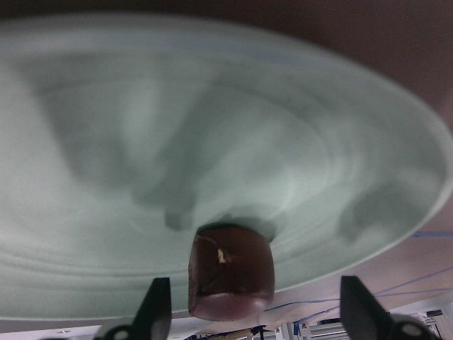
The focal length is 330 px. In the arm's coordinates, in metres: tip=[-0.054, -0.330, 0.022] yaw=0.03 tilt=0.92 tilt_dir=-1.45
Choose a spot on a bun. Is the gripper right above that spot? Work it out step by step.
Bun: at (230, 273)
Where the gripper would land: (253, 288)
Error right in the image ≈ -0.011 m
Error up in the image ≈ 0.026 m
Image right, in the arm's axes = (cos(yaw), sin(yaw)) = (cos(0.03), sin(0.03)) = (1.000, 0.030)
Image up, in the arm's axes = (-sin(yaw), cos(yaw)) = (-0.030, 1.000)
Move = error right × image right + error up × image up = -0.011 × (1.000, 0.030) + 0.026 × (-0.030, 1.000) = (-0.012, 0.026) m
Goal = tip + move = (-0.054, -0.330) + (-0.012, 0.026) = (-0.066, -0.304) m
Distance to move = √((-0.012)² + 0.026²) = 0.029 m
Lined up (within 0.02 m)? 0.029 ≥ 0.02, so no
